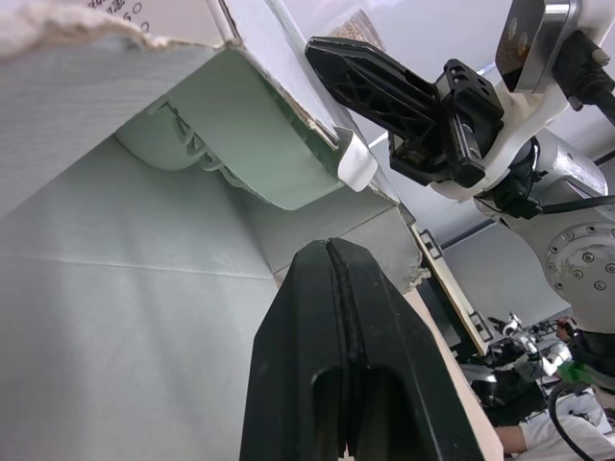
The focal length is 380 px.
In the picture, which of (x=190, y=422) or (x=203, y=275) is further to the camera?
(x=203, y=275)

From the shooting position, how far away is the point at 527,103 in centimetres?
18.1

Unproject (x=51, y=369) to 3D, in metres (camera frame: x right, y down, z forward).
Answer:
(-0.069, 0.037, 0.101)

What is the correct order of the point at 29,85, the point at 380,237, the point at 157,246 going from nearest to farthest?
the point at 29,85
the point at 157,246
the point at 380,237

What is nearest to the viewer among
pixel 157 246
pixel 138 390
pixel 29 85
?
pixel 29 85

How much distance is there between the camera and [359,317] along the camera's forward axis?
0.063m

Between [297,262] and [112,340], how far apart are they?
0.082 metres

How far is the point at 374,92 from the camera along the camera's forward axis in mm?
194

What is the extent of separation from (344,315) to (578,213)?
0.219 meters

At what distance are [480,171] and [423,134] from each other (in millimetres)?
45

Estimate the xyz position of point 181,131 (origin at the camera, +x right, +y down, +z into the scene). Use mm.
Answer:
(-58, -47, 173)

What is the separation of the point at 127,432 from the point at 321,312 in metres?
0.084

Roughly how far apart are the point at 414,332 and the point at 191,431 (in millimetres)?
100

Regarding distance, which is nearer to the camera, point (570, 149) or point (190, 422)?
point (190, 422)

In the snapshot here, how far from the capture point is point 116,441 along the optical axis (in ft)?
0.344

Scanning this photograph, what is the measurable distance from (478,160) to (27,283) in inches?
6.96

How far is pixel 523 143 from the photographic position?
186 mm

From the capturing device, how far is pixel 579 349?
25.4 centimetres

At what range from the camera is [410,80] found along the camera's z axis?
7.84 inches

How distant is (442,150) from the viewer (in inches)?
8.09

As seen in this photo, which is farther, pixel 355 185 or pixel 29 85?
pixel 355 185

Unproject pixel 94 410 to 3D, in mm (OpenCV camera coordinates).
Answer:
(-59, 49, 105)

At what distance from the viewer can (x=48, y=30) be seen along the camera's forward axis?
0.052 meters
